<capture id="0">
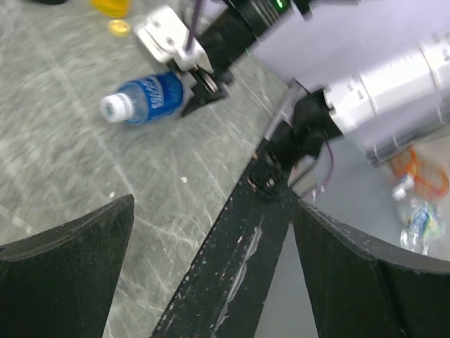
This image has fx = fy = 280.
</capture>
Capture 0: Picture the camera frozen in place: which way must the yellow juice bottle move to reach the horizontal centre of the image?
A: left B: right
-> B
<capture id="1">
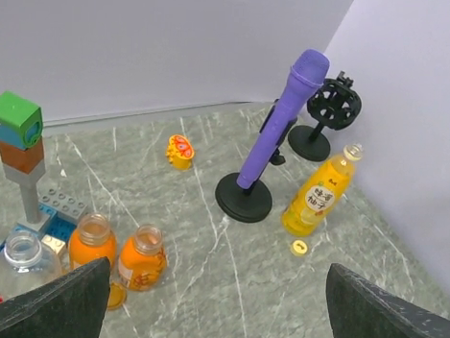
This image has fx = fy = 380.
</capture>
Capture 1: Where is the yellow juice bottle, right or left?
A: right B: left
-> A
